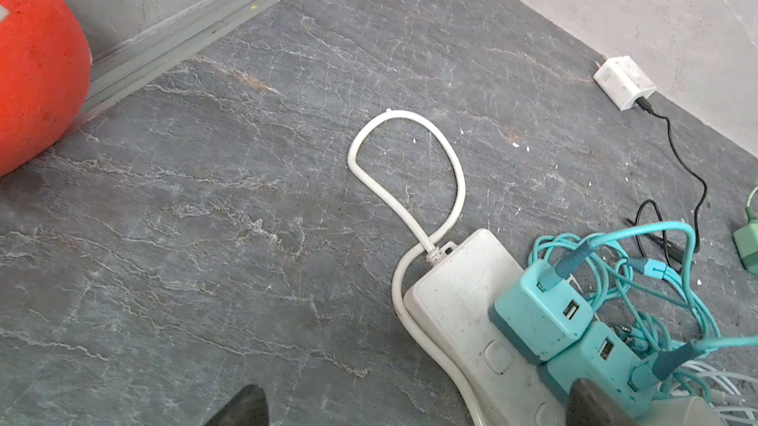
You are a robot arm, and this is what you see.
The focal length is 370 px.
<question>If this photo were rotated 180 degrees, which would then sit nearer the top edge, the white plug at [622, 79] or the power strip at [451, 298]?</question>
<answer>the power strip</answer>
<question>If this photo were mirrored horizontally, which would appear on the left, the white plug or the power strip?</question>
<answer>the white plug</answer>
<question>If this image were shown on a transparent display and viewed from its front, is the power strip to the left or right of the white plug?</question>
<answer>left</answer>
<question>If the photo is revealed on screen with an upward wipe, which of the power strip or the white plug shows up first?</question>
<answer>the power strip</answer>
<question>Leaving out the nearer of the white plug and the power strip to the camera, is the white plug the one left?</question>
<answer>yes</answer>
